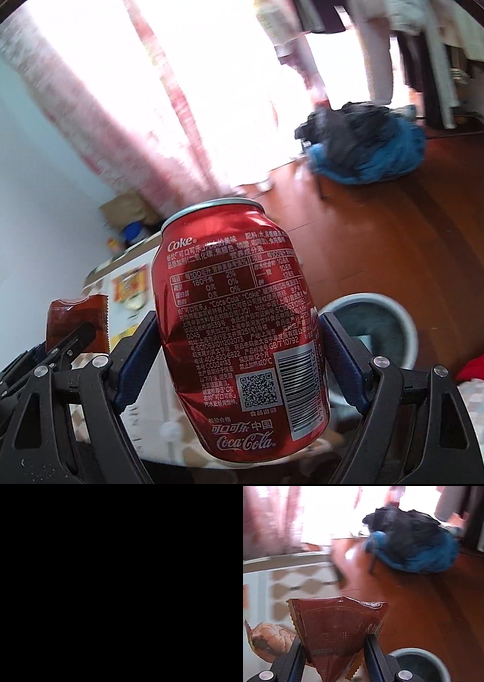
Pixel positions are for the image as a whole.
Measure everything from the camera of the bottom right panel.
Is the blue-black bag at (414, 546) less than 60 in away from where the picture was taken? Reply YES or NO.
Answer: YES
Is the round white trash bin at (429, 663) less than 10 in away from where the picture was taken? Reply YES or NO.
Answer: NO
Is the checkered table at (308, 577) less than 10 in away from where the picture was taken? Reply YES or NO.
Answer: NO
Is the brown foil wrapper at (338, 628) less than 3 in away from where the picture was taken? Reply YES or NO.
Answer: NO
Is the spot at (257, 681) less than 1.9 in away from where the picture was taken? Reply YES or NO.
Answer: NO
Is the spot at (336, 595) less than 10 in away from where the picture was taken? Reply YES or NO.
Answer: NO
